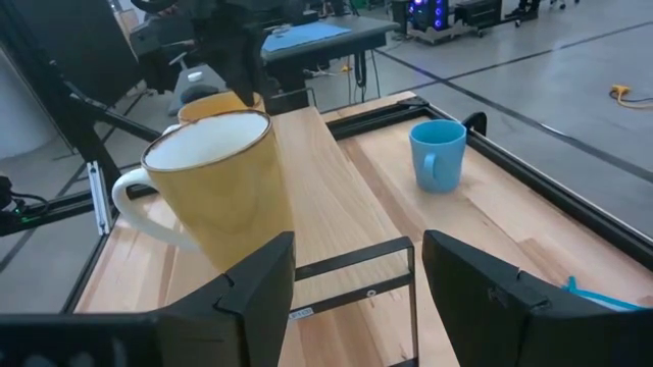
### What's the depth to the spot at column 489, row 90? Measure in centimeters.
Around 292.7 centimeters.

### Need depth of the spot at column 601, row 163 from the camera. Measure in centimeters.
Around 186.3 centimeters.

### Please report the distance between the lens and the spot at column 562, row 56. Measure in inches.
Around 126.7 inches.

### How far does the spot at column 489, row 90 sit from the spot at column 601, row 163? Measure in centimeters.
Around 129.1 centimeters.

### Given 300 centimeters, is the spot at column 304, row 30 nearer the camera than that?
Yes.

